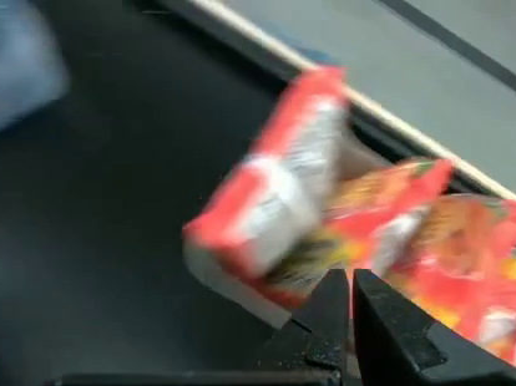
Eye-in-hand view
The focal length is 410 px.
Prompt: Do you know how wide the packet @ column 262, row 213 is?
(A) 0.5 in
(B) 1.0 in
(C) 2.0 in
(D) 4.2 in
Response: C

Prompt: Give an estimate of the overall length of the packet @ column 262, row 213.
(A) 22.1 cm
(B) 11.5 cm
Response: B

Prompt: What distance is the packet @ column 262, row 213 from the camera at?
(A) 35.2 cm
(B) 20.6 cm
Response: B

